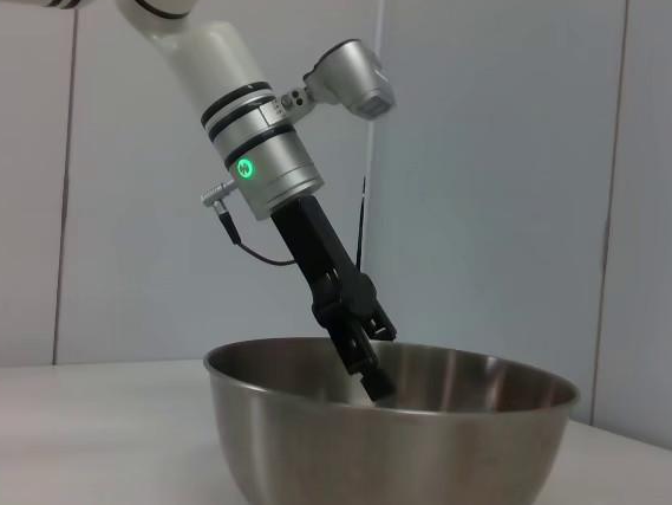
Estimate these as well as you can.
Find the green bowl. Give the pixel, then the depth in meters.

No green bowl in view, so I can't say.

Point to the bowl.

<395, 470>

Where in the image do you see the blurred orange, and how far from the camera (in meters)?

I'd need a view that shows the blurred orange, and this one doesn't.

